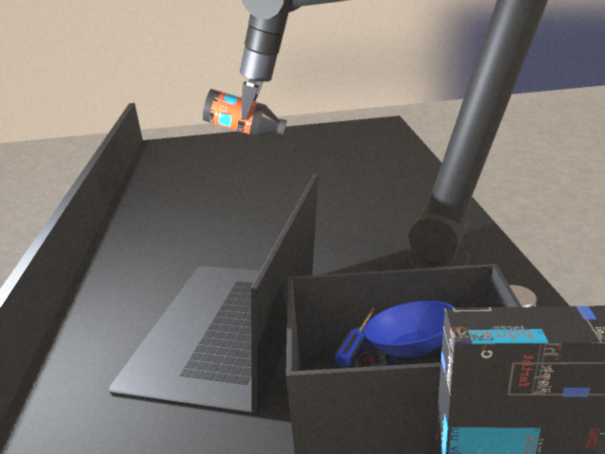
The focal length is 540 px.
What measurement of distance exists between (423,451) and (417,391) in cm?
10.4

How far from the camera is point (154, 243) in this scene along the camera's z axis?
1254 mm

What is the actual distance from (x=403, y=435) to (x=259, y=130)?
25.81 inches

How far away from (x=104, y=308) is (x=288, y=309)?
487 millimetres

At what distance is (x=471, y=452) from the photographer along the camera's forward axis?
0.553 metres

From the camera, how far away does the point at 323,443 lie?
2.174ft

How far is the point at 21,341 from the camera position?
2.916 feet

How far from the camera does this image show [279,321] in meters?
0.827

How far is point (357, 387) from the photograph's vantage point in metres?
0.620

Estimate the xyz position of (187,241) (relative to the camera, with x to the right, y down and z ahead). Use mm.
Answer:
(-265, 34, 1251)

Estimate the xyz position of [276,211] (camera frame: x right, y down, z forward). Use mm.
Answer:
(-65, -39, 1358)

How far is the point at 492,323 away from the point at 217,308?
593 millimetres

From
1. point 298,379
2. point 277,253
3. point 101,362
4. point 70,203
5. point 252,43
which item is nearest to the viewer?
point 298,379

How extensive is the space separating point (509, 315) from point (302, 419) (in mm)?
275

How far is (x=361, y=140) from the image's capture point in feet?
5.818

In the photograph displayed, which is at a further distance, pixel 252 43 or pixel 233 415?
pixel 252 43

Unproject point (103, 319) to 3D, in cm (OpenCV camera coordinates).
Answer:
(-37.1, 17.2, 101.0)

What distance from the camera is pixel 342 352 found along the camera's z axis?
27.06 inches

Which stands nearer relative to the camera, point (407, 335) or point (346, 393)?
point (346, 393)

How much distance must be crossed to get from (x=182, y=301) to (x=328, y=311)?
0.341m

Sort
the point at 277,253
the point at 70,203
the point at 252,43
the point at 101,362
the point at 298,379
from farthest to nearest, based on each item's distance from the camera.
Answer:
the point at 70,203 > the point at 252,43 > the point at 101,362 > the point at 277,253 > the point at 298,379

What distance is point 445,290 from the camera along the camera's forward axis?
31.24 inches
